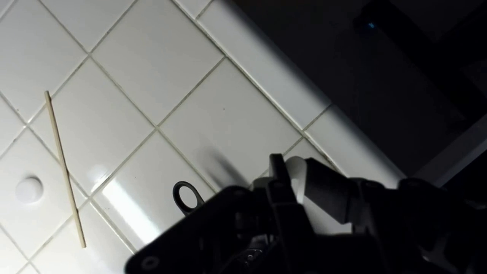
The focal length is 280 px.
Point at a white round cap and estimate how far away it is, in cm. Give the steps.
Location: (29, 189)
Edge pixels: (16, 196), (42, 184)
Apparent size = sqrt((42 - 16)^2 + (196 - 184)^2) = 29 px
Physical size: about 3.5 cm
Depth = focal length * physical size / apparent size = 280 * 3.5 / 29 = 33.8 cm
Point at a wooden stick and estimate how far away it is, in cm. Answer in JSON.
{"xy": [63, 163], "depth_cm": 31.5}
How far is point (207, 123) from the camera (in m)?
0.29
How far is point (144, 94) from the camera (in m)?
0.30
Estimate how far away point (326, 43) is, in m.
1.13
